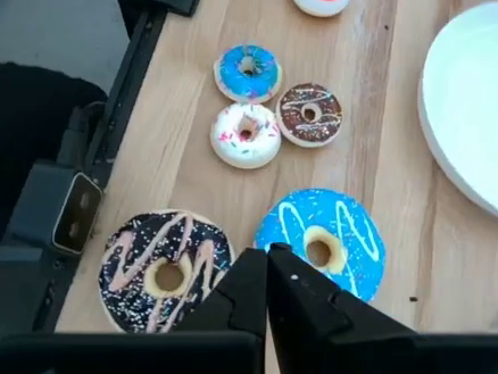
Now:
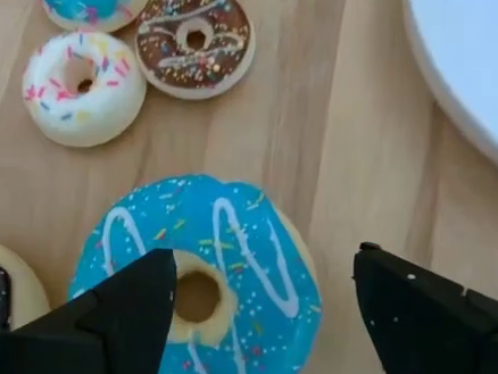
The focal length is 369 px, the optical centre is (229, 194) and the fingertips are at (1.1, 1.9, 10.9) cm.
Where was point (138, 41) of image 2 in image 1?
[281, 112]
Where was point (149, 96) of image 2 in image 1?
[280, 142]
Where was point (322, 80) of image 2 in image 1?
[374, 143]
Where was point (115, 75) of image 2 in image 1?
[272, 131]
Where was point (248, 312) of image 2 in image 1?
[355, 257]
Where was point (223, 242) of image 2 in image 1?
[341, 223]
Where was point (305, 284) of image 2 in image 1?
[380, 245]
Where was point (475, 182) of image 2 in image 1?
[455, 204]
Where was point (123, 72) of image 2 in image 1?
[276, 129]
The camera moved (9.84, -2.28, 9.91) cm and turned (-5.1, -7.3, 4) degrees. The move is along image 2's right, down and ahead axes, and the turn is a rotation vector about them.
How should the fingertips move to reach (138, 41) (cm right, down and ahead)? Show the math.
Same point in image 1: (281, 112)
Lens distortion: small
With the camera's turn undone = (281, 112) rotated by (5.1, 7.3, -4) degrees = (325, 69)
Parallax in x = 325 - 138 = 187 px
Pixels from centre = 325 - 229 = 96 px
Depth = (focal length · move right - pixels from centre · move ahead) / parallax = (369 · 9.84 - 96 · 9.91) / 187 = (3630.96 - 951.36) / 187 = 2679.6 / 187 = 14.3 cm
Right of the camera = (x - centre x) · depth / focal length = (138 - 229) · 14.3 / 369 = -3.5 cm
Down from the camera = (y - centre y) · depth / focal length = (41 - 194) · 14.3 / 369 = -5.9 cm
From the fingertips = (right, down, depth) - fingertips = (-3.5, -5.9, 14.3) - (1.1, 1.9, 10.9) = (-4.6, -7.8, 3.4) cm
Would the fingertips close on that exact spot? no
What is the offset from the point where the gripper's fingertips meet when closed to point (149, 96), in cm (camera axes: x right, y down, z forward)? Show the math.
Same point in image 1: (280, 142)
Lens distortion: small
With the camera's turn undone = (280, 142) rotated by (5.1, 7.3, -4) degrees = (325, 101)
Parallax in x = 325 - 149 = 176 px
Pixels from centre = 325 - 229 = 96 px
Depth = (focal length · move right - pixels from centre · move ahead) / parallax = (369 · 9.84 - 96 · 9.91) / 176 = (3630.96 - 951.36) / 176 = 2679.6 / 176 = 15.2 cm
Right of the camera = (x - centre x) · depth / focal length = (149 - 229) · 15.2 / 369 = -3.3 cm
Down from the camera = (y - centre y) · depth / focal length = (96 - 194) · 15.2 / 369 = -4.0 cm
From the fingertips = (right, down, depth) - fingertips = (-3.3, -4.0, 15.2) - (1.1, 1.9, 10.9) = (-4.4, -5.9, 4.3) cm
Would the fingertips close on that exact spot? no
